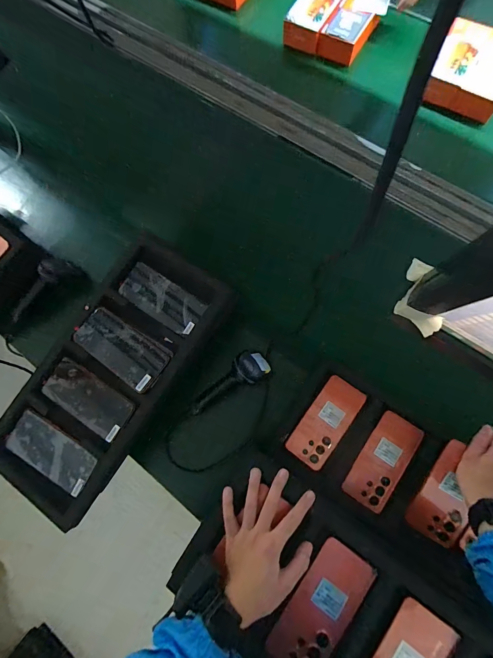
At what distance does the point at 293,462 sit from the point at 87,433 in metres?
0.38

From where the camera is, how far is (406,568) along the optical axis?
43.9 cm

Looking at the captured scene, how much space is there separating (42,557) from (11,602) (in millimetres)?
157

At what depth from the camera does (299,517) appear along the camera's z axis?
432 millimetres

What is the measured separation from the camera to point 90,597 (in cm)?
127.4

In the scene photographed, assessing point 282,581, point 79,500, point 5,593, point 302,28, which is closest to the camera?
point 282,581

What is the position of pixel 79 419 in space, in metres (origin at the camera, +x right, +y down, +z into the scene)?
(-0.298, 0.161, 0.548)

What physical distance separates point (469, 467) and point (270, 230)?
51.4 cm

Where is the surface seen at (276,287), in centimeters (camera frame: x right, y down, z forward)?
(6.1, -8.5, 62.8)

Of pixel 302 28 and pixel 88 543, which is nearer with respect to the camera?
pixel 302 28

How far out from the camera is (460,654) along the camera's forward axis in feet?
1.30

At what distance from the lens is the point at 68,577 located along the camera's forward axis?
1.28 metres

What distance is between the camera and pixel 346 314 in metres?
0.60

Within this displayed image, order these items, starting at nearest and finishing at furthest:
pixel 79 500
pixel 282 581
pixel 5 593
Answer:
pixel 282 581
pixel 79 500
pixel 5 593

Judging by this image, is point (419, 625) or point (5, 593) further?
point (5, 593)

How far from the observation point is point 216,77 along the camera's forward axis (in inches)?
32.36

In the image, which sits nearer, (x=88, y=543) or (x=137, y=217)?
(x=137, y=217)

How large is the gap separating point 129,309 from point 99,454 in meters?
0.27

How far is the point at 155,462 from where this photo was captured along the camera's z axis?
1.880 ft

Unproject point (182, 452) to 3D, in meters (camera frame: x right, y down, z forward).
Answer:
(-0.124, 0.238, 0.593)

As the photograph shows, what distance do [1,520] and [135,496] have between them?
512 mm

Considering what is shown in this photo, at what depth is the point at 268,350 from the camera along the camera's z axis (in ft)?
2.12

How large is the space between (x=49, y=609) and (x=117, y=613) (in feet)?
0.86
